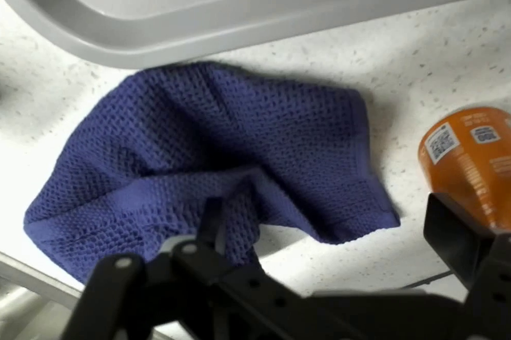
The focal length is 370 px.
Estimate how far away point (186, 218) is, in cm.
20.4
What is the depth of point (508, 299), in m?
0.08
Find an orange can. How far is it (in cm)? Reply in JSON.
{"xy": [503, 177], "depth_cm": 16.9}
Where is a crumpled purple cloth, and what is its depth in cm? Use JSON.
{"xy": [210, 152], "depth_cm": 23.1}
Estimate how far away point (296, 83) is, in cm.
19.9
